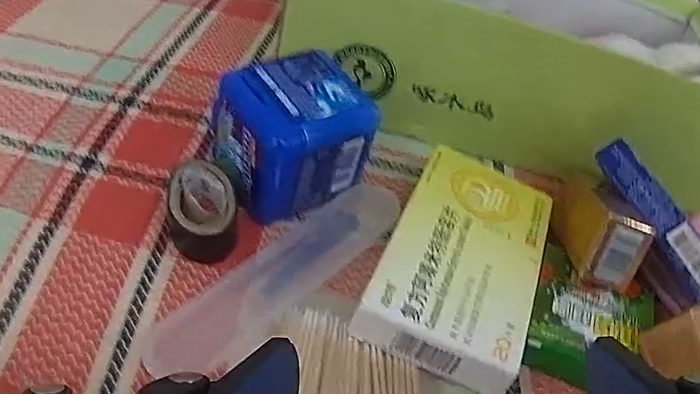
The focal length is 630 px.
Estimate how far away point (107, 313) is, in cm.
21.6
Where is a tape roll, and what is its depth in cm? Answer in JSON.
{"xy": [202, 203], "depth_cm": 25.1}
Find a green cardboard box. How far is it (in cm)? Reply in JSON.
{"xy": [458, 19], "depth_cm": 30.0}
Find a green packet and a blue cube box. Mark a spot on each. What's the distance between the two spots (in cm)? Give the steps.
Green packet: pixel (571, 315), depth ~ 26.4 cm
Blue cube box: pixel (297, 127), depth ~ 25.0 cm
Gap in the image plane ~ 13.8 cm
Depth gap = 26.4 - 25.0 = 1.4 cm
Total distance = sqrt(gap in the image plane**2 + depth gap**2) = sqrt(13.8**2 + 1.4**2) = 13.9 cm
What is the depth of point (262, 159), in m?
0.250
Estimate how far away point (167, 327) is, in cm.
21.4
